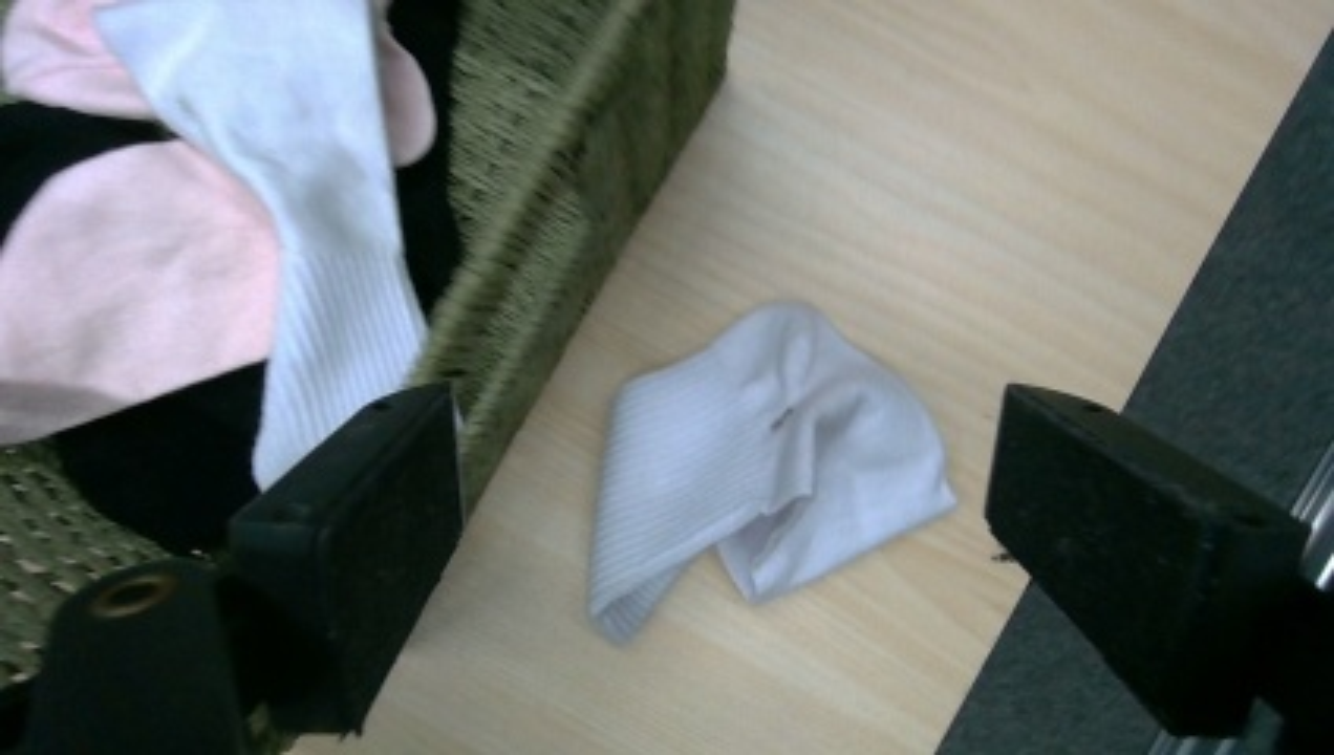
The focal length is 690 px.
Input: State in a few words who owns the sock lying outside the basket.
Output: Can't tell from the photo.
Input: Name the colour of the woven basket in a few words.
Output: Olive green.
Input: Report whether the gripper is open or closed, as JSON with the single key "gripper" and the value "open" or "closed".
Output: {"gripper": "open"}
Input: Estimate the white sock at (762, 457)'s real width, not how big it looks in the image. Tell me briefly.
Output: About 12.2 cm across.
